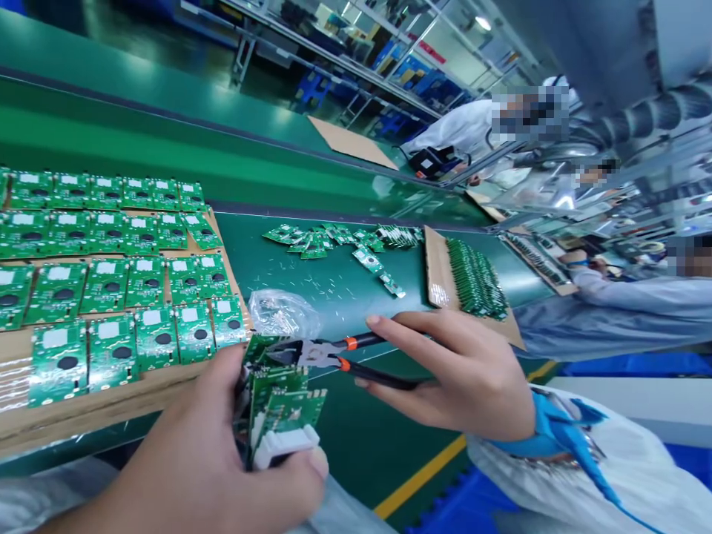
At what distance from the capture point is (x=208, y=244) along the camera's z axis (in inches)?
9.47

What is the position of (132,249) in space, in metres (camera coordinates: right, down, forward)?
(-0.221, -0.024, 0.178)

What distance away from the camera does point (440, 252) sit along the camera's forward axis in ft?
2.560

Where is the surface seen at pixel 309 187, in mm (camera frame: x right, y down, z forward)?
(-172, -397, 882)

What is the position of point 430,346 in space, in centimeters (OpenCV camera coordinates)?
(4.2, 6.6, 17.0)

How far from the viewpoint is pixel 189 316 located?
183 millimetres

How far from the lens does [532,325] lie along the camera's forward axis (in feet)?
6.936

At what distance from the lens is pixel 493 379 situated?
0.166 m

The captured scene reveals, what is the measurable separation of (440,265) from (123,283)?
2.309 ft

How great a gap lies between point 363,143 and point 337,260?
0.864m

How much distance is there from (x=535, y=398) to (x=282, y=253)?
0.329 m

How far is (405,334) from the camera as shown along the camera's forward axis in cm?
17.2

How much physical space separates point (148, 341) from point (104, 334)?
0.035 meters

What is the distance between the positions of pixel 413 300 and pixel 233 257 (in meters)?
0.407

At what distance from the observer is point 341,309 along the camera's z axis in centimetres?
40.7

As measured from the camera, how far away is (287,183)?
76.6 cm

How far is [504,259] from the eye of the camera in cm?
137.1
